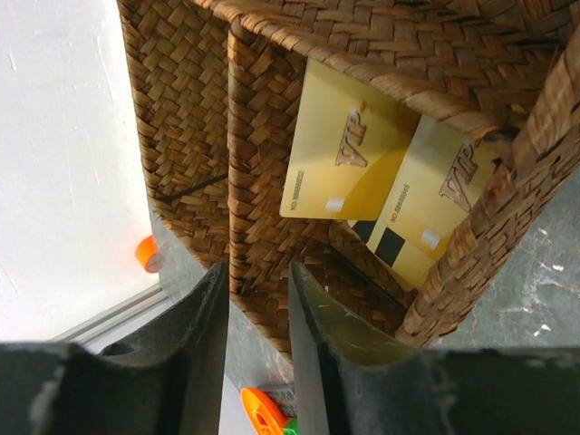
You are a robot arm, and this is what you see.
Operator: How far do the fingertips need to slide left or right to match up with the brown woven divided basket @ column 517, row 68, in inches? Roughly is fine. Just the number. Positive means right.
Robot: +3
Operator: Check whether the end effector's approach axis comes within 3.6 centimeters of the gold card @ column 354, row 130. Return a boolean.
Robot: False
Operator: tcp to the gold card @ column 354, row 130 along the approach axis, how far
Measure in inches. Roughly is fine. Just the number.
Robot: 2
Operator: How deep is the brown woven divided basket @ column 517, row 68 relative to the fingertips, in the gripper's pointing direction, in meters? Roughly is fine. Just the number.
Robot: 0.02
